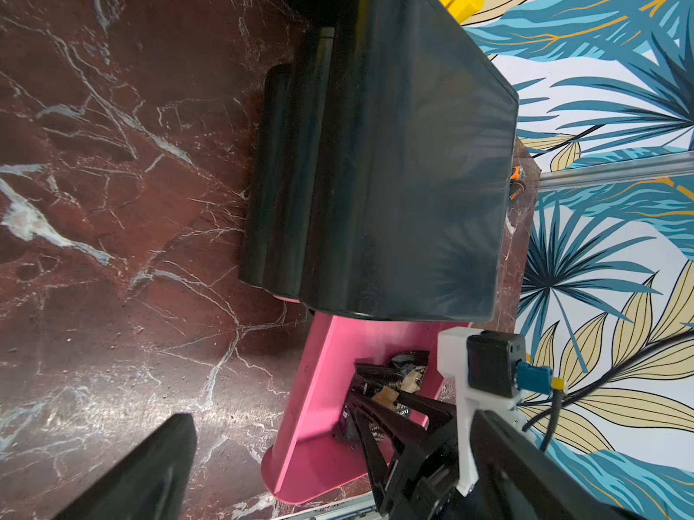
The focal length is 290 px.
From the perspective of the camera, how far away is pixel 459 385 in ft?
0.639

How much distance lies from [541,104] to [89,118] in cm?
74.1

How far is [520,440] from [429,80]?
0.611ft

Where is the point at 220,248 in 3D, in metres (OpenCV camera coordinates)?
(-0.127, -0.010, 0.286)

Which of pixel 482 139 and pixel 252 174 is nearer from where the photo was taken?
pixel 482 139

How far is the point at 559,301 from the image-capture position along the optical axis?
0.762m

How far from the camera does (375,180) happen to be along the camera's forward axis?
0.170m

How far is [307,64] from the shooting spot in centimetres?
21.8

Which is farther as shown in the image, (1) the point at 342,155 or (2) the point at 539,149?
(2) the point at 539,149

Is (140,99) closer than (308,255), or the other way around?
(308,255)

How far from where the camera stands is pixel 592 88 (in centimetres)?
55.5

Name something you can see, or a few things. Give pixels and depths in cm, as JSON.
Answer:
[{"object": "black cabinet", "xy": [404, 180], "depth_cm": 18.0}]

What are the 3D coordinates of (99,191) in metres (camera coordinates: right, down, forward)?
(-0.199, -0.052, 0.222)

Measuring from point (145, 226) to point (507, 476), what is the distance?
28.5 centimetres

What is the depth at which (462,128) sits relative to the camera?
8.45 inches

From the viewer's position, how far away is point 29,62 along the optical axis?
19.3cm

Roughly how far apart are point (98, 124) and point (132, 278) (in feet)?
0.390

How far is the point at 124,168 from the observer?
232mm
